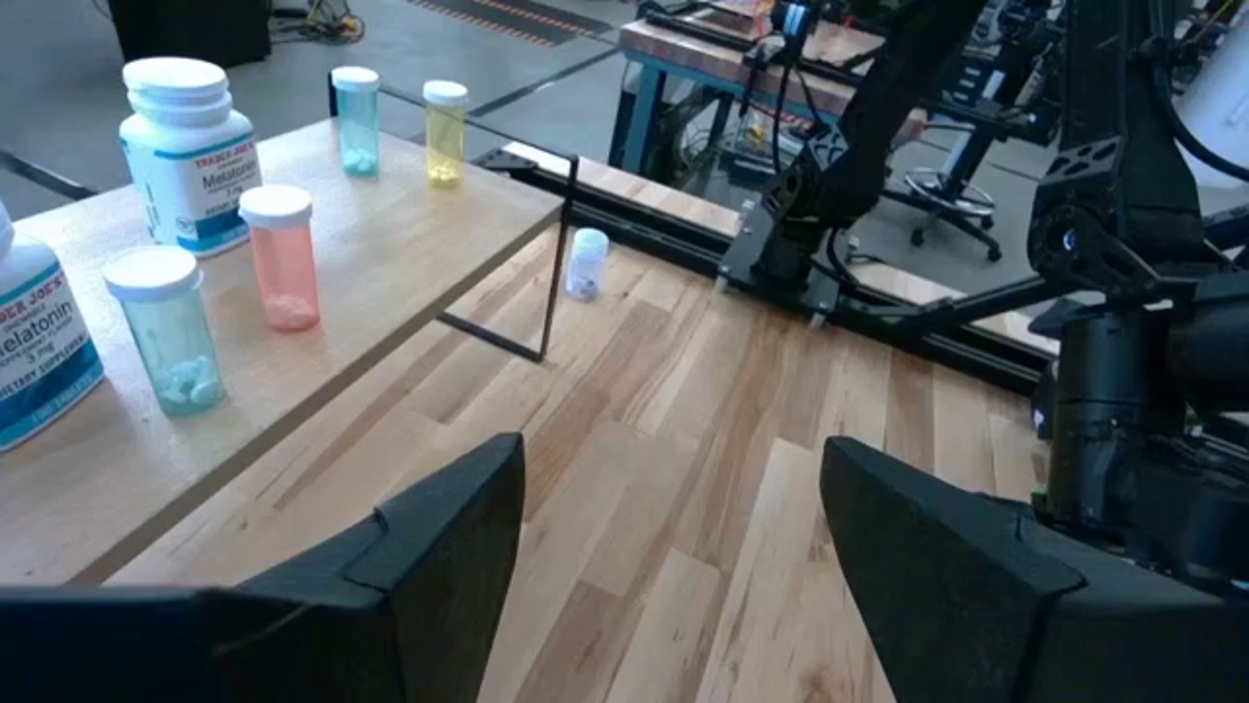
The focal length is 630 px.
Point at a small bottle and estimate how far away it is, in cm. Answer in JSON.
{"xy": [153, 276], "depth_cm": 21.0}
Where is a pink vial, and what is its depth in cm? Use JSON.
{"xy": [276, 206], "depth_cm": 25.5}
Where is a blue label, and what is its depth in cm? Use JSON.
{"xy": [45, 399], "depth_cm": 22.2}
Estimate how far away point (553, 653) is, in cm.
34.7
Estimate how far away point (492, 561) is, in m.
0.087
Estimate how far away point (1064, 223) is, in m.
0.374
